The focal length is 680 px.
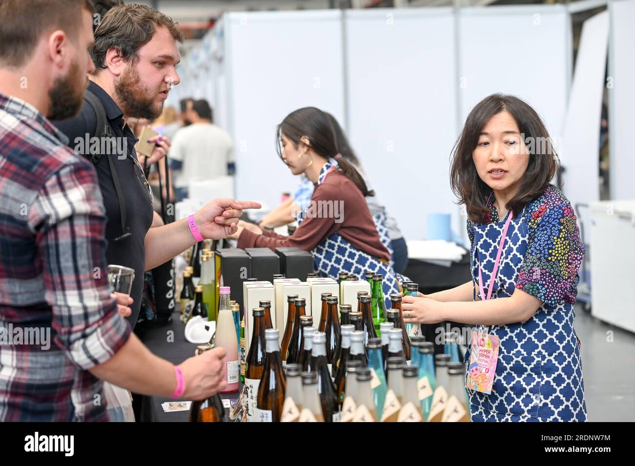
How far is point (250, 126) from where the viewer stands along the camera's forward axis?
6574mm

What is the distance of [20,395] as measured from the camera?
3.88ft

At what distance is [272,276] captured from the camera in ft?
7.30

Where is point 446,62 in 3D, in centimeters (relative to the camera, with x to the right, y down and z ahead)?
(127, -167, 666)

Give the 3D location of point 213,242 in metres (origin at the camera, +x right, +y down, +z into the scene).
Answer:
(-0.49, 0.04, 3.16)

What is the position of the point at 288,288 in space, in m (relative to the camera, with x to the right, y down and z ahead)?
(-0.08, 0.15, 1.82)

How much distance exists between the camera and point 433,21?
6590mm

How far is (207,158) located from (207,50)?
3627 millimetres

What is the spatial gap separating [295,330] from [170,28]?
1.00m

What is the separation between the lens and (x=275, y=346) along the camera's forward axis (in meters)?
1.41

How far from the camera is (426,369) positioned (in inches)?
53.1

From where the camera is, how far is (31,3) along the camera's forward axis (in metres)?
1.13

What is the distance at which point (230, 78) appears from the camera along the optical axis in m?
6.55

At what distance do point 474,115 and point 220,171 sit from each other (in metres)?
4.87

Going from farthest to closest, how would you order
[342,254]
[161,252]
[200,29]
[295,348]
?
[200,29] → [342,254] → [161,252] → [295,348]

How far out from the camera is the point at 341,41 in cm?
656

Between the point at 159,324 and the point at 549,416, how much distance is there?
160cm

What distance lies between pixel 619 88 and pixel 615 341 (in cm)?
246

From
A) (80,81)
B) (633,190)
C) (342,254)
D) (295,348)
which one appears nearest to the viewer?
(80,81)

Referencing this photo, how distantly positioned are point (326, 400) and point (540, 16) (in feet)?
20.5

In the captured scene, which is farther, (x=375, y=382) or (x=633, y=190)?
(x=633, y=190)

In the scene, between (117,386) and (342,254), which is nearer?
(117,386)

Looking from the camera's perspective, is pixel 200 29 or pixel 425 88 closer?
pixel 425 88
